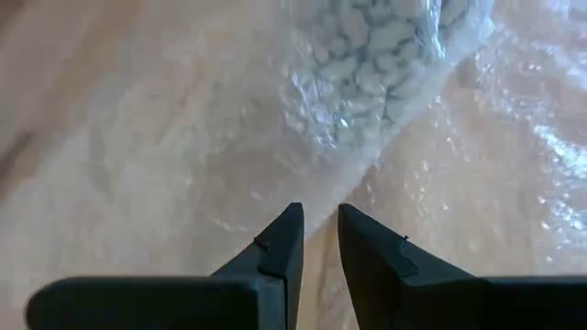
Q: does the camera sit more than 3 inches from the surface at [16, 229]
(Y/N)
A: Y
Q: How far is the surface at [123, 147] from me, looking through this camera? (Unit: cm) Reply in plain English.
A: The depth of the surface at [123, 147] is 20 centimeters.
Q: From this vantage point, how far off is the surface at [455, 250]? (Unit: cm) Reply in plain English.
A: Along the camera's viewing axis, the surface at [455, 250] is 19 centimeters out.
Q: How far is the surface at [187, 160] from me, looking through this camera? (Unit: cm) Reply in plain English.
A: From the viewpoint of this photo, the surface at [187, 160] is 20 centimeters away.
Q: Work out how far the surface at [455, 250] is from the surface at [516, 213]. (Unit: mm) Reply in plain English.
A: From the surface at [455, 250] to the surface at [516, 213] it is 57 millimeters.
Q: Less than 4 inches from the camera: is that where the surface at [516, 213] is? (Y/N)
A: N
